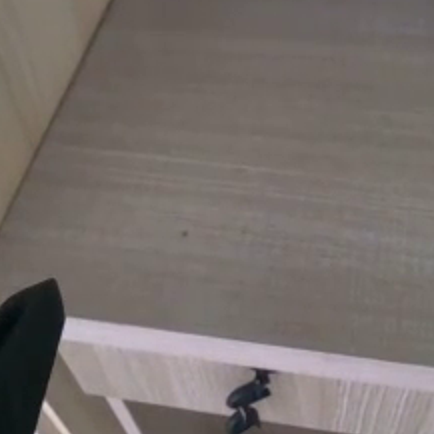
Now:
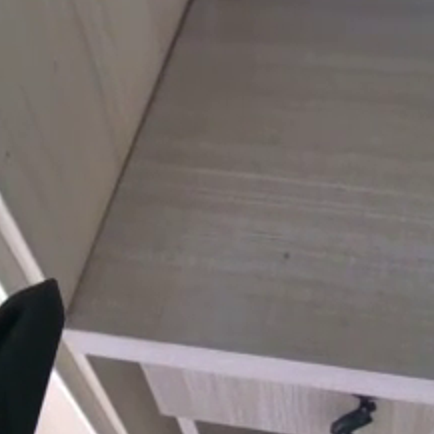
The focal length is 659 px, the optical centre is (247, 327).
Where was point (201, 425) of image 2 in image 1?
[129, 404]
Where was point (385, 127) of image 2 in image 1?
[294, 110]
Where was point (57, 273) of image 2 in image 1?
out of view
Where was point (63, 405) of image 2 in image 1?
out of view
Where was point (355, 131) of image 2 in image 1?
[264, 114]
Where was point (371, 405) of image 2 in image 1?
[264, 377]
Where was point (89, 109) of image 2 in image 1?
out of view
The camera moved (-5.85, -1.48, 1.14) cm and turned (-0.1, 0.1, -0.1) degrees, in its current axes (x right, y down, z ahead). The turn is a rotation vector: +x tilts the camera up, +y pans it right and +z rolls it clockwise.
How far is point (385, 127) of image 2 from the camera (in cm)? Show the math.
Match in image 1: (294, 110)
Lens distortion: small
Corrected for the turn = (294, 110) rotated by (0.1, -0.1, 0.1) degrees = (293, 109)
Parallax in x = 293 − 385 = -92 px
Pixels from centre = 293 − 247 = 46 px
Depth = (focal length × move right − pixels from centre × move ahead) ÷ parallax = (659 × (-5.85) − 46 × 1.14) ÷ (-92) = (-3855.15 − 52.44) ÷ (-92) = -3907.59 ÷ (-92) = 42.5 cm
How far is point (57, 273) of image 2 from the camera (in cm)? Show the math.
Match in image 1: out of view, so can't triangulate
Depth by eye ≈ 33.4 cm
